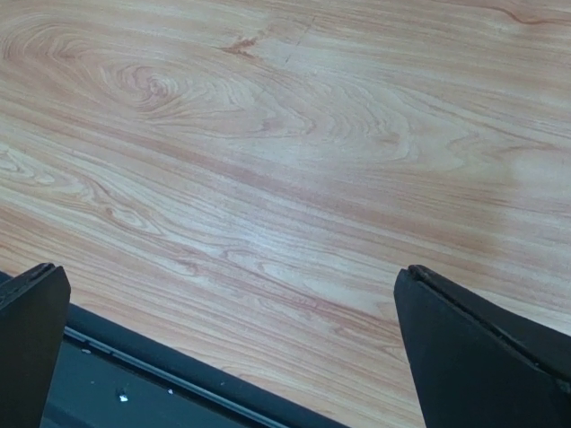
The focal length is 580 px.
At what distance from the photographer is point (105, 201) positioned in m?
0.397

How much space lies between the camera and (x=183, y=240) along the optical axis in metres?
0.380

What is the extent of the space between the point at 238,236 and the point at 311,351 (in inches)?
3.30

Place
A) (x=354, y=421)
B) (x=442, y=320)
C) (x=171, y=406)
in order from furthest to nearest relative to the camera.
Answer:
(x=171, y=406)
(x=354, y=421)
(x=442, y=320)

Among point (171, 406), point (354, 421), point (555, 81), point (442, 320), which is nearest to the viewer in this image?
point (442, 320)

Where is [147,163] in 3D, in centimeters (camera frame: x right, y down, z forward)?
(-9.4, -3.4, 38.6)

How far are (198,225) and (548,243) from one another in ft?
0.666

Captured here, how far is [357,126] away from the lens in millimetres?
343

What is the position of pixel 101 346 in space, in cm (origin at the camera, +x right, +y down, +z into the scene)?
(-13.2, 9.5, 40.4)

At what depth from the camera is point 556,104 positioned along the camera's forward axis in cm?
31.3

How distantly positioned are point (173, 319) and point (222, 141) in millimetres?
124

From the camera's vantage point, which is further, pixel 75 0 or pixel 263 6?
pixel 75 0

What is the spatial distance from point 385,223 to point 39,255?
0.253 m

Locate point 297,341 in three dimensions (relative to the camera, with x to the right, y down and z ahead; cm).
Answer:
(0.7, 7.8, 36.0)

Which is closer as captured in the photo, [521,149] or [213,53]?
[521,149]

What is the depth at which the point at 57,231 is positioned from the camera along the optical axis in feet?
1.346

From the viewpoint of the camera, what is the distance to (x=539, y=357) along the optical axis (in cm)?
8.7

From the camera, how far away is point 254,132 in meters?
0.363

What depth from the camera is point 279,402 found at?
36.7cm

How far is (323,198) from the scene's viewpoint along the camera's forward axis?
0.351m

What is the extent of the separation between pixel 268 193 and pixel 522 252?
14.6 centimetres

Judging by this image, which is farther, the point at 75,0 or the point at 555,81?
the point at 75,0

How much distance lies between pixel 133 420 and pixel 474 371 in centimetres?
34.2
